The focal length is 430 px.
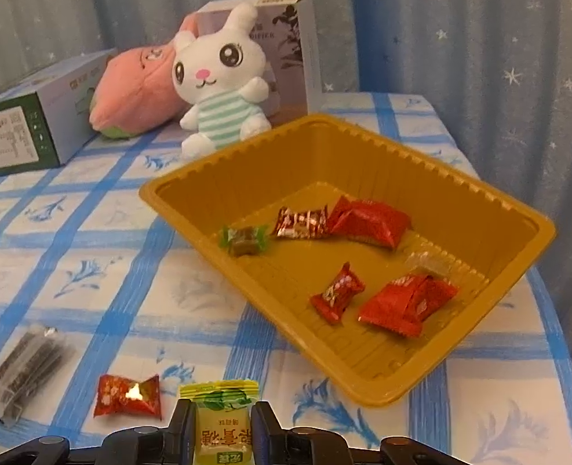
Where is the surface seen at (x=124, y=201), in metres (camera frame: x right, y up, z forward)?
(-0.184, 0.039, 0.477)

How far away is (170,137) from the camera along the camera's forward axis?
0.623 m

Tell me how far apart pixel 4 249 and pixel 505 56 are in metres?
0.781

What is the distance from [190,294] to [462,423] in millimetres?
231

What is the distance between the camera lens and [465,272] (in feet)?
1.124

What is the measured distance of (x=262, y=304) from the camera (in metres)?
0.244

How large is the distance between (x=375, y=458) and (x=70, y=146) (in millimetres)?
656

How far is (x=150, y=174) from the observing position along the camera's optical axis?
52.5cm

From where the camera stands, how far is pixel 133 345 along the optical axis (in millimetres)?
307

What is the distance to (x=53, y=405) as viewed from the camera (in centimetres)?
26.2

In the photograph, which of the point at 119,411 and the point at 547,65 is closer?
the point at 119,411

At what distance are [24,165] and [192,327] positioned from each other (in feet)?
1.533

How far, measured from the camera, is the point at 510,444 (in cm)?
22.1

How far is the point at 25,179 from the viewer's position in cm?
57.7

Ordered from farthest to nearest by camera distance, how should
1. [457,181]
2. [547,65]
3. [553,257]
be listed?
[553,257]
[547,65]
[457,181]

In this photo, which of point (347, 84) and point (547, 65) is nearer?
point (547, 65)

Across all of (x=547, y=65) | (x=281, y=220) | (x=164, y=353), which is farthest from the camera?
(x=547, y=65)

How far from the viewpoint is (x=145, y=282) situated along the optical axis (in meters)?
0.365

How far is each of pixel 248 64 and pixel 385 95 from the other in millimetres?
320

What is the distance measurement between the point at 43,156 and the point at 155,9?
15.92 inches

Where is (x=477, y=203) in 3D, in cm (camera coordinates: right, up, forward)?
(15.6, 2.8, 33.0)

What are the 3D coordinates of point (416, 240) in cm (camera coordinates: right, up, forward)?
(11.7, -0.4, 37.8)

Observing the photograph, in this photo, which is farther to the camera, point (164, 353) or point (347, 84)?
point (347, 84)
